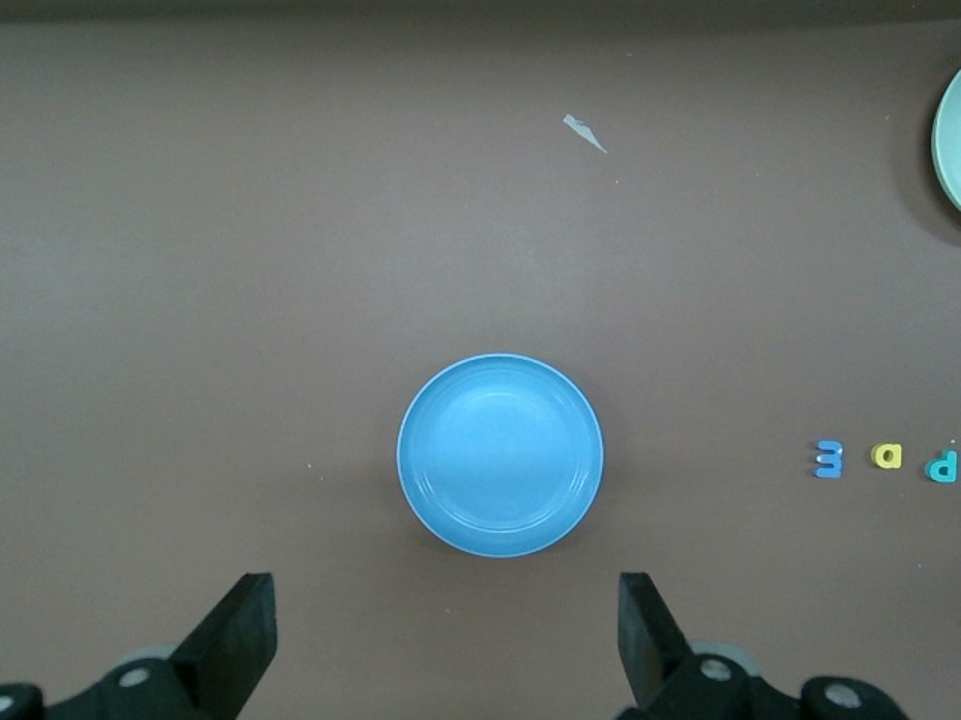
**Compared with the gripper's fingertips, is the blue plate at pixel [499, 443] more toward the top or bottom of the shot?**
top

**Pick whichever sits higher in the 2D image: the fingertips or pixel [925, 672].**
the fingertips

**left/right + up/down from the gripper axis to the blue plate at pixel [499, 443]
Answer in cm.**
right: 2.3 / down: 4.9

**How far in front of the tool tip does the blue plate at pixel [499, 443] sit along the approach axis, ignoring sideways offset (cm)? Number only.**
40.9

